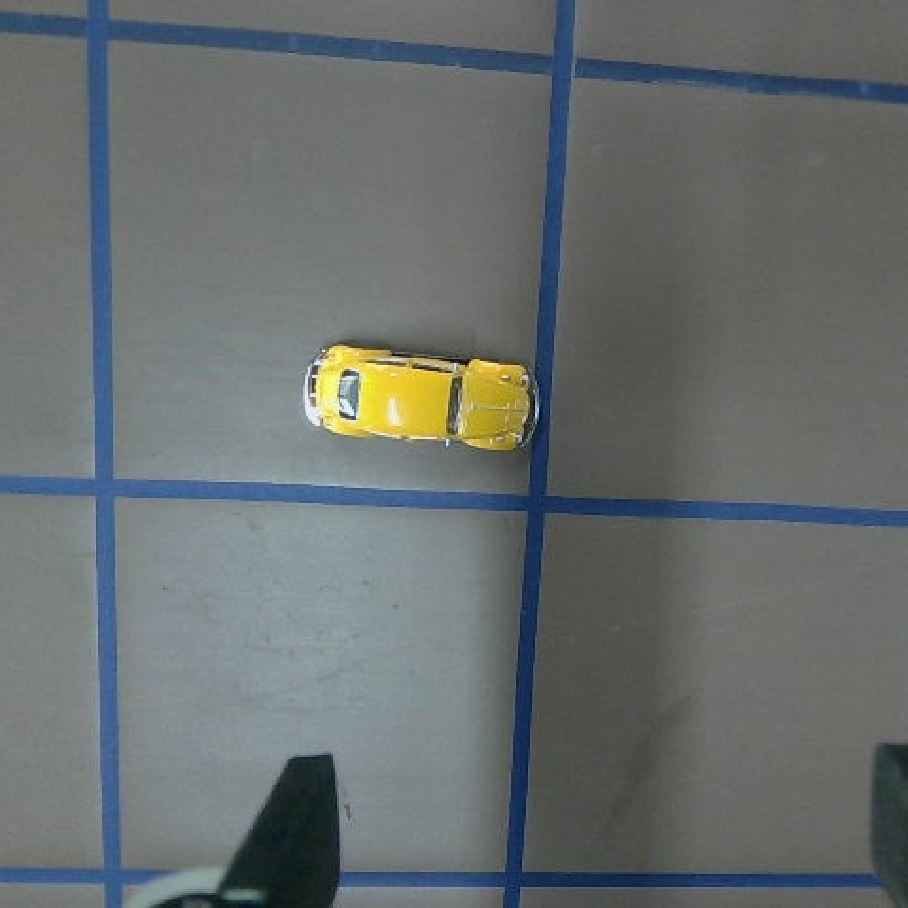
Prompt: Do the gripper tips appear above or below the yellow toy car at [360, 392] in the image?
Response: below

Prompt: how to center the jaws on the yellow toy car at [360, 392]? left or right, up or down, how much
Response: left by 10.3 centimeters; up by 5.7 centimeters

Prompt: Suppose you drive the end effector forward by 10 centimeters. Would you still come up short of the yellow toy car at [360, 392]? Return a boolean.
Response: true

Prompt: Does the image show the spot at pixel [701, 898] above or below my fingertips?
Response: below

